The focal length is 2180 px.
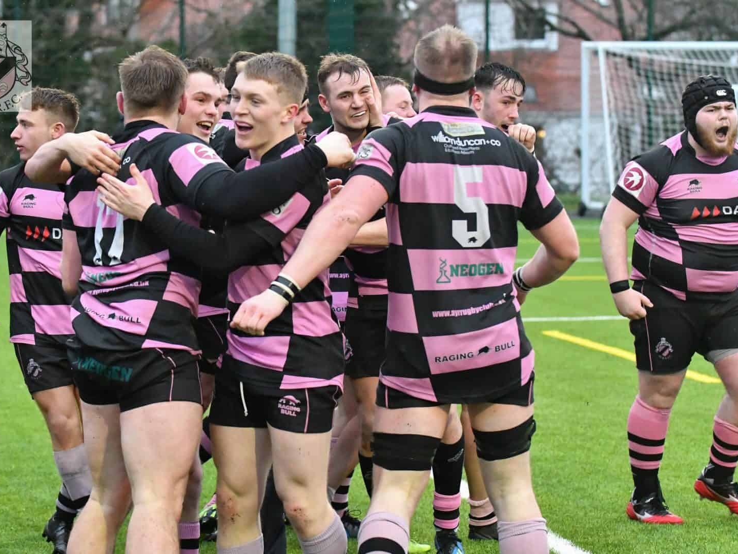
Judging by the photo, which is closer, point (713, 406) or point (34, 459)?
point (34, 459)

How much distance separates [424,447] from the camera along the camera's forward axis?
7.16 metres

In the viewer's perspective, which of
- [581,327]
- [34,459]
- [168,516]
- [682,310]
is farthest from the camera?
[581,327]

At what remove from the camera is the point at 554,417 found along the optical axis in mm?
15287

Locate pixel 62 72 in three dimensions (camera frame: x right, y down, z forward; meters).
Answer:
(-6.15, -4.12, 43.71)

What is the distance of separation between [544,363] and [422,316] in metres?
12.3

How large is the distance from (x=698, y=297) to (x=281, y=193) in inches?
163

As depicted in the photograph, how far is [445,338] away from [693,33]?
49607 mm

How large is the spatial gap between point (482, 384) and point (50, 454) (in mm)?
6655

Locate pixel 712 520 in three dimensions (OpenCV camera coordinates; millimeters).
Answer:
(1696, 1200, 10762)

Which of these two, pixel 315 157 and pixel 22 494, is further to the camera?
pixel 22 494

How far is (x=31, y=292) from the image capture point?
10.1 meters

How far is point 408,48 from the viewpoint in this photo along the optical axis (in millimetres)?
47703

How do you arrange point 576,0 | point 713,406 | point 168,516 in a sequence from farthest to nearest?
point 576,0
point 713,406
point 168,516

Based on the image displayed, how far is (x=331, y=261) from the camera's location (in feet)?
22.7

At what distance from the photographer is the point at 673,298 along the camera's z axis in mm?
10806

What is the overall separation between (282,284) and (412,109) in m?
5.38

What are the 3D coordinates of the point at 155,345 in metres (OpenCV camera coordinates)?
(-0.70, 0.23, 7.17)

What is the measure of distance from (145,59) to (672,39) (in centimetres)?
4893

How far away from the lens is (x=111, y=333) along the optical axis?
283 inches

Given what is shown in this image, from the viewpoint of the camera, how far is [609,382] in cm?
1774

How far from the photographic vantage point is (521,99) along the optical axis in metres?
9.92
